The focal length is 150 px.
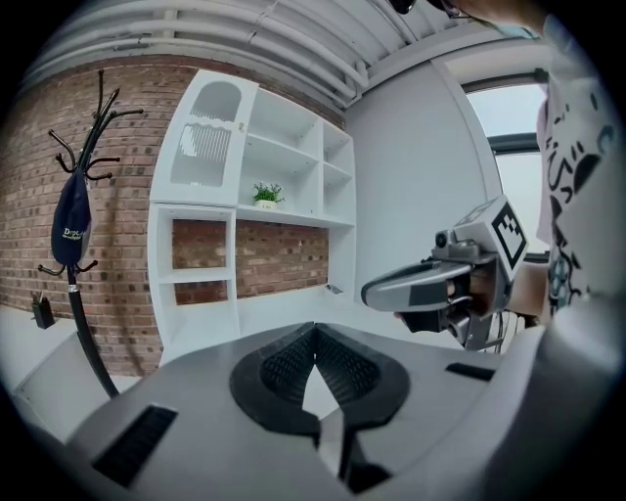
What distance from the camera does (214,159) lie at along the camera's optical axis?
1.401 feet

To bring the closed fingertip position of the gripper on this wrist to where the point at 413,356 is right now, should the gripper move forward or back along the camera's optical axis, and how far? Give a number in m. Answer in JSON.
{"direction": "back", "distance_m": 0.063}

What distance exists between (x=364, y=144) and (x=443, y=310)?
1523 mm

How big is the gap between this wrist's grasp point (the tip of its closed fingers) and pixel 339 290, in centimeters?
94.2

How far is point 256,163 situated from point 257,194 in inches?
8.02

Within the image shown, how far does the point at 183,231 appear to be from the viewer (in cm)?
59.8

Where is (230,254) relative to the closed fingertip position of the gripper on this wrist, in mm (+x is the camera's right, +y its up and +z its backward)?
(-311, 32, -394)

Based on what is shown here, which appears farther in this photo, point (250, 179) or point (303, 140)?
point (303, 140)

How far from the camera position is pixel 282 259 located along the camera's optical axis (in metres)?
0.946

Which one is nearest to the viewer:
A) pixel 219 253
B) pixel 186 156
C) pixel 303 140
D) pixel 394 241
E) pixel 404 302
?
pixel 404 302

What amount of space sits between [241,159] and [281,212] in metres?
0.265

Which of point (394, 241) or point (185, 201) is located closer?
point (185, 201)

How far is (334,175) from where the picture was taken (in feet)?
2.889

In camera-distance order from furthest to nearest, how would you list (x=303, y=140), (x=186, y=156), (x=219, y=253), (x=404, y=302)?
(x=303, y=140) → (x=219, y=253) → (x=186, y=156) → (x=404, y=302)

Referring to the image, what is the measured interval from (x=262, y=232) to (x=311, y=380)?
76.3 cm

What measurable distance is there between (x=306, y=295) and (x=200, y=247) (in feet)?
2.290

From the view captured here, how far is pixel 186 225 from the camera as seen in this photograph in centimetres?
60.6

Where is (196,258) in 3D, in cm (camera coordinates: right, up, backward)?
(-59.7, -4.9, -64.4)

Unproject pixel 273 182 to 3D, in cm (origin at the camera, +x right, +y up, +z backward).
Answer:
(-23.3, 39.6, -81.8)

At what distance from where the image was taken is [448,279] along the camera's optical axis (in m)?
0.097

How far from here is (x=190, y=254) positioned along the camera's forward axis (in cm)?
62.4

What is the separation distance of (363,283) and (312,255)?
0.541m

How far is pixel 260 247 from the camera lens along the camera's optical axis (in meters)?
0.856

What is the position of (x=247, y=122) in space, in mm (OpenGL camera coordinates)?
(-265, 518, -467)

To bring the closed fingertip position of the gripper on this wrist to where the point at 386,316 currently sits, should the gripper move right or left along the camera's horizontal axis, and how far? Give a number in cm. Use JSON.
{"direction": "right", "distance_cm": 39.9}

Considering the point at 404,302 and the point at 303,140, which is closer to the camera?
the point at 404,302

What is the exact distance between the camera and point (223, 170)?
1.461 ft
